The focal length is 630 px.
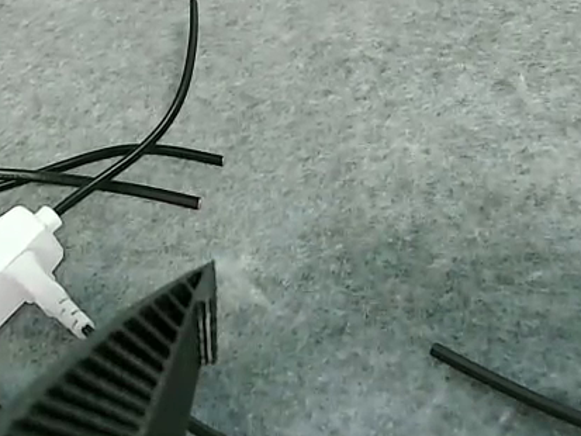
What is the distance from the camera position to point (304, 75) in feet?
0.948

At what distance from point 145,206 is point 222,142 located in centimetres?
4.4

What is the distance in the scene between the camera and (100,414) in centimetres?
9.0

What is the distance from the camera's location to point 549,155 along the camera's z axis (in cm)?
24.4

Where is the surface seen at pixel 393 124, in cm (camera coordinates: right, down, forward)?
(4.2, -3.9, 26.5)

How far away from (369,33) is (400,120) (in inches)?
2.22

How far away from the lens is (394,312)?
22.1 centimetres

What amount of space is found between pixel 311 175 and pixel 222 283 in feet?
0.188

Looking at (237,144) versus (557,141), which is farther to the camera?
(237,144)

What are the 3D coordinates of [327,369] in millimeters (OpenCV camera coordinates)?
(12, 50, 215)

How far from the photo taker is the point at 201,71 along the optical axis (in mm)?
303

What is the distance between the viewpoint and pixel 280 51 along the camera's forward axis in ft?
0.986

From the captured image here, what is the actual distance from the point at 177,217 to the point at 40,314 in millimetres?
66

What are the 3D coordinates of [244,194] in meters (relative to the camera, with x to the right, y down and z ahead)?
(-0.019, -0.009, 0.259)

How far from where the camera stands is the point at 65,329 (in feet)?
0.789

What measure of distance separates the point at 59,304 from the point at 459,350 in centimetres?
13.9

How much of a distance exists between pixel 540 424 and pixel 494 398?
14 millimetres

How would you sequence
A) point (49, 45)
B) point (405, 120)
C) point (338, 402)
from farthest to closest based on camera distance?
point (49, 45), point (405, 120), point (338, 402)

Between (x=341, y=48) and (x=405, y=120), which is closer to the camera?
(x=405, y=120)

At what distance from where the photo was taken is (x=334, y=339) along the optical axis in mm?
220

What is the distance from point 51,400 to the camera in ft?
0.285

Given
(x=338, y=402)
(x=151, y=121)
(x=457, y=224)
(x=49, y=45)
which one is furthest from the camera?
(x=49, y=45)

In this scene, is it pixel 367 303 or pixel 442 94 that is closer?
pixel 367 303
